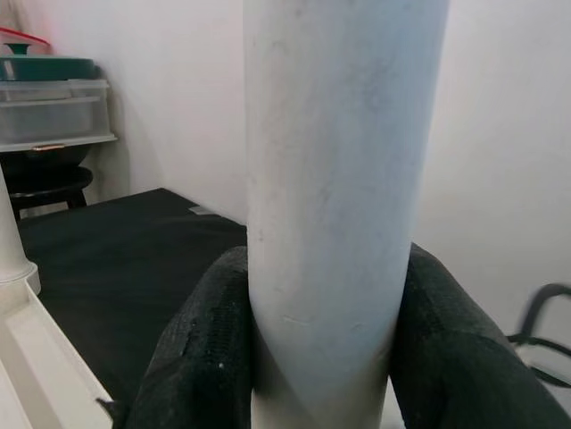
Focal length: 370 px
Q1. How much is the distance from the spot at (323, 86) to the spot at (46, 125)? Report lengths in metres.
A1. 1.097 m.

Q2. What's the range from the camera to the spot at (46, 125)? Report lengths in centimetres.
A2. 93.6 cm.

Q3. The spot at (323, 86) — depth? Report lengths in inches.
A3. 2.1 in.

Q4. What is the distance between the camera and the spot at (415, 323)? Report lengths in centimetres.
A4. 6.7 cm.

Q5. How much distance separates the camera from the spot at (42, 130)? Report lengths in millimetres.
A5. 933 mm.

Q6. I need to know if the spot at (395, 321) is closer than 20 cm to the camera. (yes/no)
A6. Yes.

